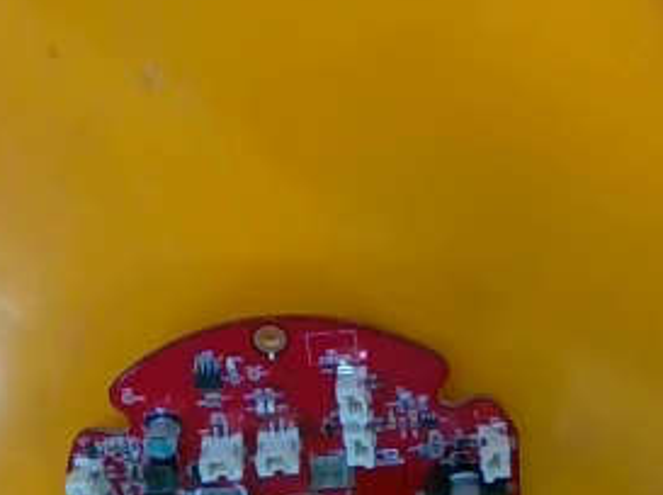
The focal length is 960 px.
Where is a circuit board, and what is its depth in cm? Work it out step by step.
Location: (309, 471)
Opposite edges: (66, 480), (518, 480)
Span in pixels = 518 - 66 = 452 px
Actual span: about 9.1 cm
Distance = focal length * actual span / span in pixels = 960 * 9.1 / 452 = 19.3 cm
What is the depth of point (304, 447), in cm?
19.3
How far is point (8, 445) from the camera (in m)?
0.203
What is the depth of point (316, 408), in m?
0.188
